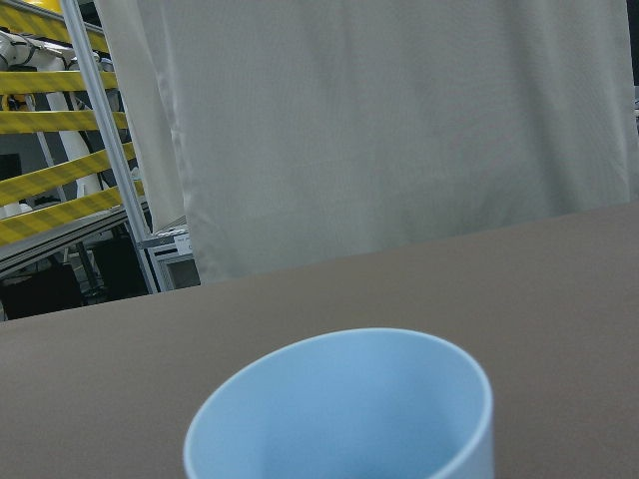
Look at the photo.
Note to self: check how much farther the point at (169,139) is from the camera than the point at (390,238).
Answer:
Roughly 21 cm
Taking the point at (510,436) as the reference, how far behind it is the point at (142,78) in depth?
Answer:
Roughly 104 cm
